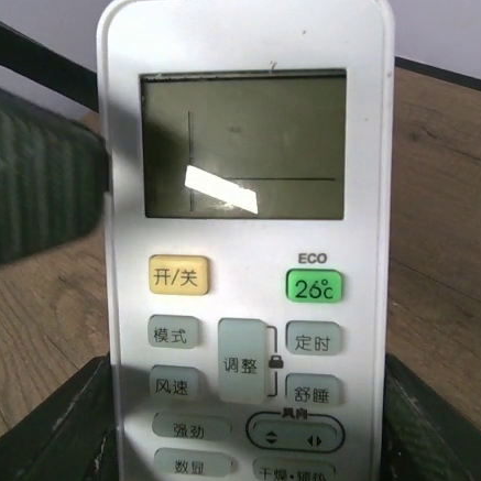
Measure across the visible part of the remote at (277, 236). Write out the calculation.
Physical size ≈ 5.3 cm
Endpoints: (107, 236), (387, 236)
Size in pixels = 387 - 107 = 280 px
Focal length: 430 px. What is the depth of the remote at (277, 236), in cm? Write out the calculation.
Distance from the camera = focal length × physical size / size in pixels = 430 × 5.3 / 280 = 8.1 cm
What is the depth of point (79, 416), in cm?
6.9
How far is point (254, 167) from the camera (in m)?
0.078
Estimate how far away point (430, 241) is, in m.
0.350
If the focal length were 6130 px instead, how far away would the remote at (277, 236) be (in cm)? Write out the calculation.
Distance from the camera = focal length × physical size / size in pixels = 6130 × 5.3 / 280 = 116.0 cm
